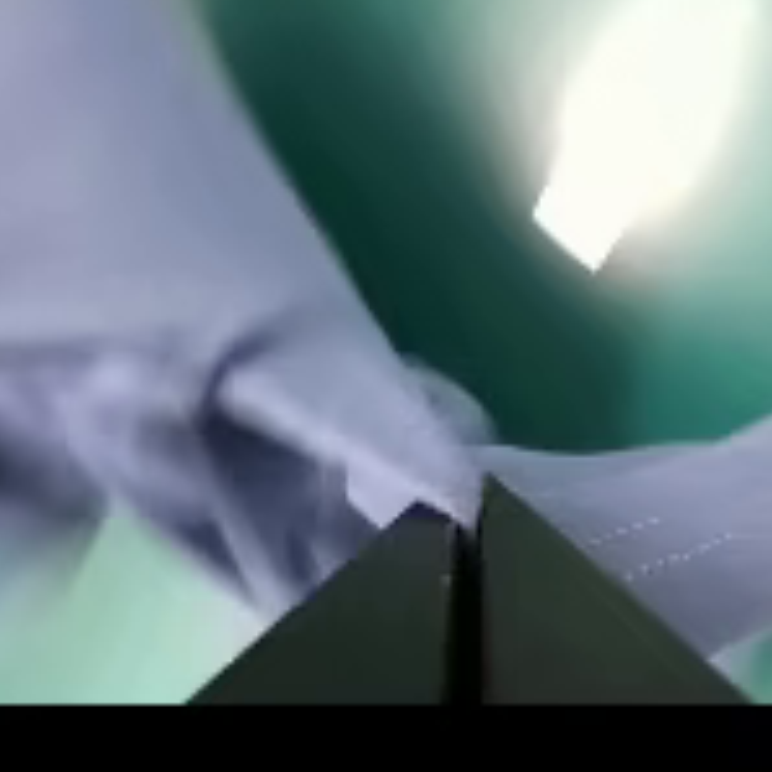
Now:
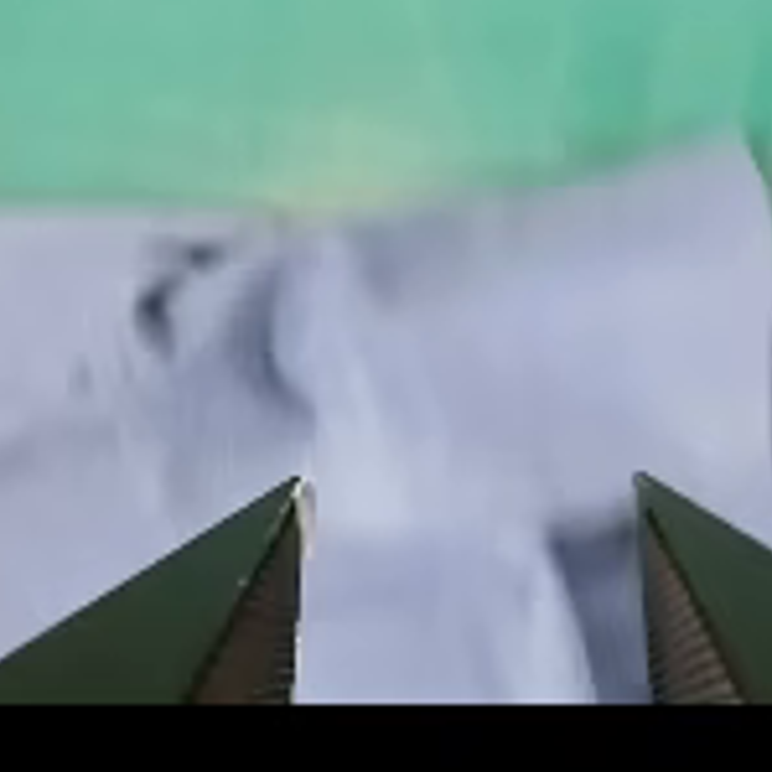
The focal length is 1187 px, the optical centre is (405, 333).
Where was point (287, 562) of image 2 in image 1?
on the gripper
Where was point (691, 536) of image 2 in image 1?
on the gripper
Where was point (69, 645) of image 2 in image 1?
on the gripper
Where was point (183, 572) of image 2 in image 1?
on the gripper
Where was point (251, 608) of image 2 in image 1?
on the gripper
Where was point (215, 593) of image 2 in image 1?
on the gripper
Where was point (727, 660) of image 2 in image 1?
on the gripper
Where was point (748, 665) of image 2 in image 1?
on the gripper
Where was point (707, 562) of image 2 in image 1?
on the gripper
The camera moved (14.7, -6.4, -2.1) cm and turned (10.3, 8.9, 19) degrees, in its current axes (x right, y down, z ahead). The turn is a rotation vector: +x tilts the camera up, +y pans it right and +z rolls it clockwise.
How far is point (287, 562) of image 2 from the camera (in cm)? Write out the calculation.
Match in image 1: it moves with the camera, so can't triangulate
Depth ~ 15.2 cm
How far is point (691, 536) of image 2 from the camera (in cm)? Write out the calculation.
Match in image 1: it moves with the camera, so can't triangulate
Depth ~ 14.1 cm
